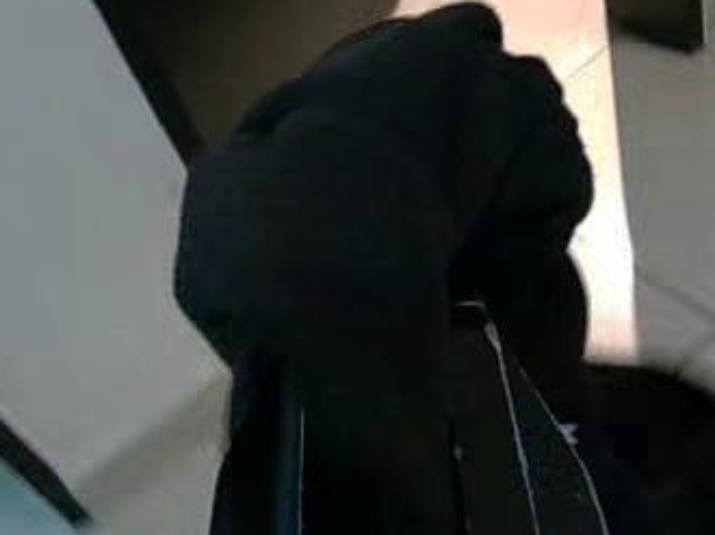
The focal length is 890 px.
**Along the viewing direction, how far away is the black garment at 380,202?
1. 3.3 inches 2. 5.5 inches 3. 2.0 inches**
1. 3.3 inches

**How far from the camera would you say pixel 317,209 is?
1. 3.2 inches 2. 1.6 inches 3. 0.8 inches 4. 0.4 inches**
1. 3.2 inches

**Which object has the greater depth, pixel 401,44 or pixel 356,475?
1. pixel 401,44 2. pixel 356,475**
1. pixel 401,44

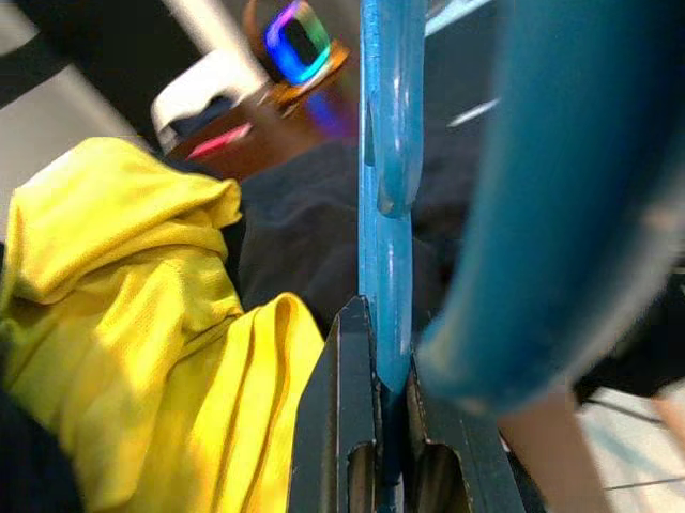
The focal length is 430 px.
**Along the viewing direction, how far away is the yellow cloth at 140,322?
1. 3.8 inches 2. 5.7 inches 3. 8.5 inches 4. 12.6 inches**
3. 8.5 inches

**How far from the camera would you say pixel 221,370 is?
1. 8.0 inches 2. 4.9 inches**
1. 8.0 inches

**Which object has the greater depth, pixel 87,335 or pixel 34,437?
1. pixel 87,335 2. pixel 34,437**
1. pixel 87,335

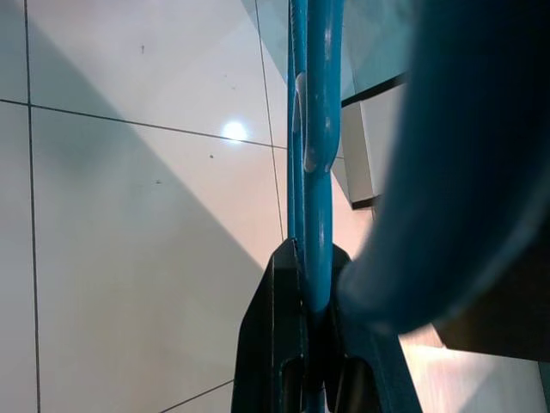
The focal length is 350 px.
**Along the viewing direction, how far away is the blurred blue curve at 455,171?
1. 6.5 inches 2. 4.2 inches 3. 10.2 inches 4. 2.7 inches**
4. 2.7 inches

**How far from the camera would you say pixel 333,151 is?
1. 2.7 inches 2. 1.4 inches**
1. 2.7 inches

